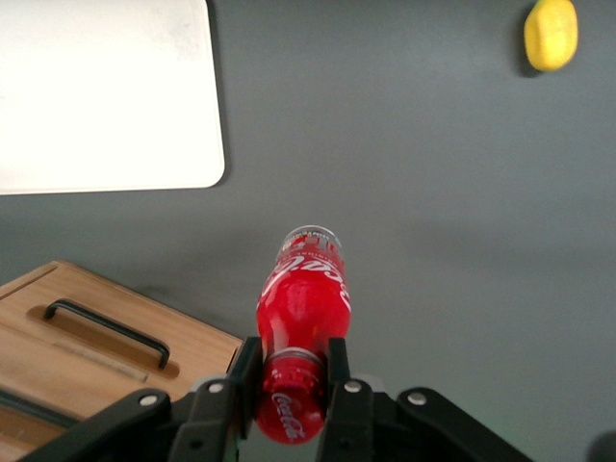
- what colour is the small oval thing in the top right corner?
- Bright yellow
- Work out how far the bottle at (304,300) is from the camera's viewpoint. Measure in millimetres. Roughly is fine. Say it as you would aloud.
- one hundred sixty-eight millimetres
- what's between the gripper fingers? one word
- Bottle
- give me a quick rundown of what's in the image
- A black gripper is around a red Coca-Cola bottle above a grey surface, with a white tray, a wooden box with dark handles and a yellow lemon-like object nearby.
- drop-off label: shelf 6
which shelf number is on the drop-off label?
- The drop-off label says shelf 6.
